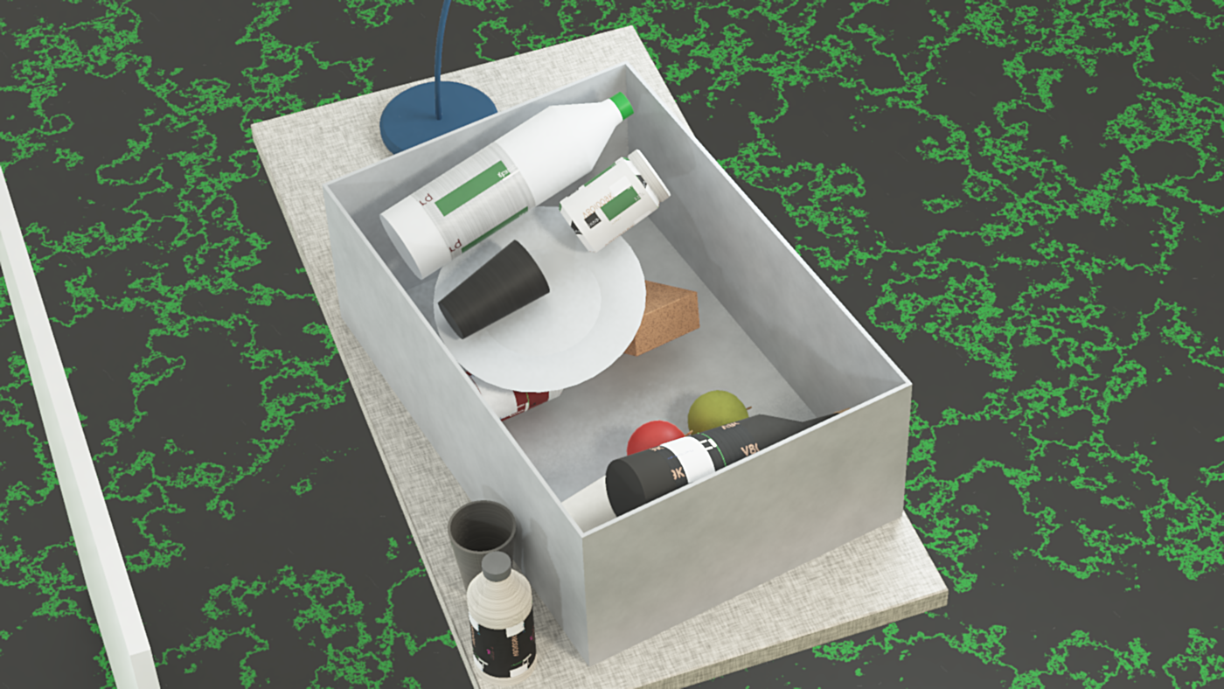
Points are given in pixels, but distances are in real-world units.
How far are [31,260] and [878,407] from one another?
2.032 m

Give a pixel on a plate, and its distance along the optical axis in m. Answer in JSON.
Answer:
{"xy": [557, 321], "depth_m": 3.237}

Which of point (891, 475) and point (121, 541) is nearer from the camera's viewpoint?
point (891, 475)

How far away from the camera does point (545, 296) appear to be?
3.253m

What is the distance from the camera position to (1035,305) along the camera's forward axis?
4.482m

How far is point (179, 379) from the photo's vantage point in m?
4.429

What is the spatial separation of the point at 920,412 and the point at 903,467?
1244 mm

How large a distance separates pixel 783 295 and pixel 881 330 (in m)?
1.264

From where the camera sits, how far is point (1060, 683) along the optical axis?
3.991 metres

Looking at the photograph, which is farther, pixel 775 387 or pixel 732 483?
pixel 775 387

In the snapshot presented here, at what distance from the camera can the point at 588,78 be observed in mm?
3346

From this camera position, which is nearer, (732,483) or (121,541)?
(732,483)

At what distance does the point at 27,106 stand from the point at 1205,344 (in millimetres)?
2009

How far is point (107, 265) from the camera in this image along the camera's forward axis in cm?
460.2

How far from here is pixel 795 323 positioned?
126.52 inches

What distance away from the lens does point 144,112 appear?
4847 mm

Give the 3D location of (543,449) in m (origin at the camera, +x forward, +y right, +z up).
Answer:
(3.246, -0.078, -0.120)

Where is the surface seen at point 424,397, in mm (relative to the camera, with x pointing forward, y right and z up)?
(3206, -211, -59)
